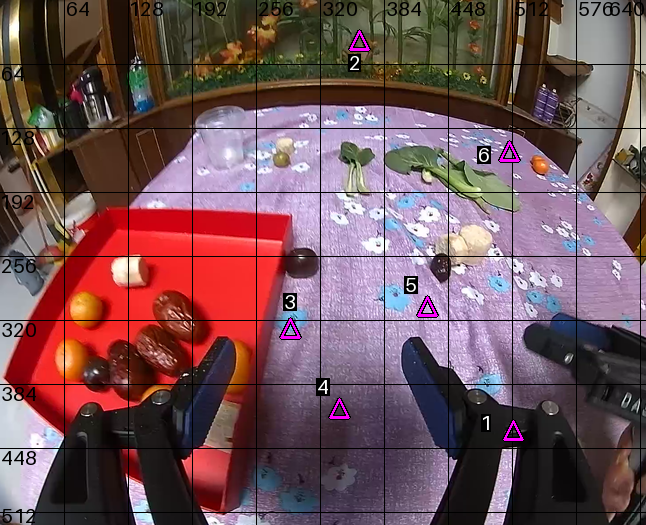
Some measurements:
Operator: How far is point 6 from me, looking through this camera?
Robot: 0.48 meters
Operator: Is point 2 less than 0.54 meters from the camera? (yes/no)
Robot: no
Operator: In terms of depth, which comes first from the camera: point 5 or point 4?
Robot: point 4
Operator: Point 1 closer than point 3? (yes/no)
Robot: yes
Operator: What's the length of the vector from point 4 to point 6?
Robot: 0.63 meters
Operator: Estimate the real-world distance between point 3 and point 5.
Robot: 0.11 meters
